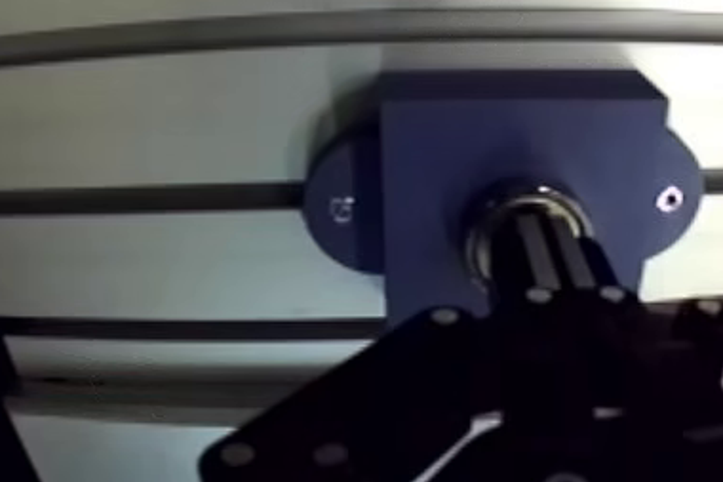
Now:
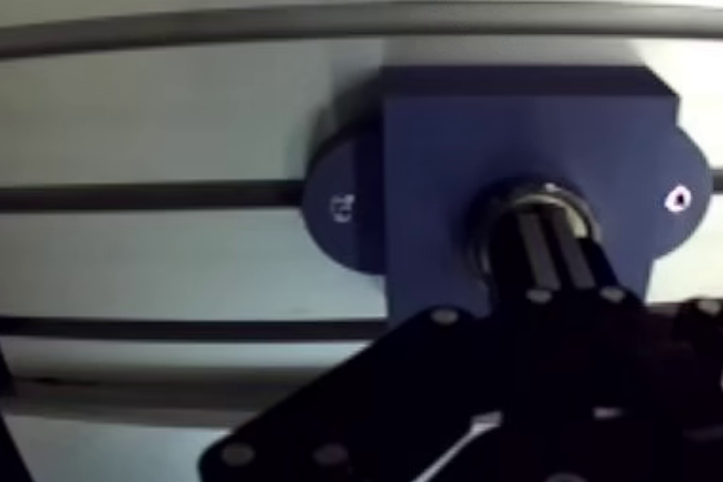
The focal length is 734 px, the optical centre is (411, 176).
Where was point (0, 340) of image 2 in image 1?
[8, 340]
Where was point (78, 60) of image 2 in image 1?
[85, 66]
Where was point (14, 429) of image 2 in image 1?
[21, 428]
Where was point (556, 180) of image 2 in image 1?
[549, 182]
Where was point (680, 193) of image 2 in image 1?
[671, 193]
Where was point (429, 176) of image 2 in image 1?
[425, 178]
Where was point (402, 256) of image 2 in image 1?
[400, 256]
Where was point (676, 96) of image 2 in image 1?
[665, 98]
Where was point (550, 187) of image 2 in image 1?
[543, 189]
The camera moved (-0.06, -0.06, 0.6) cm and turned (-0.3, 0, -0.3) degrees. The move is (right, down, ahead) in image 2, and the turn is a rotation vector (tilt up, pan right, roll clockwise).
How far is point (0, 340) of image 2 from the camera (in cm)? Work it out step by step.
Match in image 1: (8, 340)
Lens distortion: too large to triangulate
Depth ≈ 22.8 cm
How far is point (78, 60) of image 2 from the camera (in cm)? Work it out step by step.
Match in image 1: (85, 66)
Lens distortion: too large to triangulate
Depth ≈ 18.6 cm
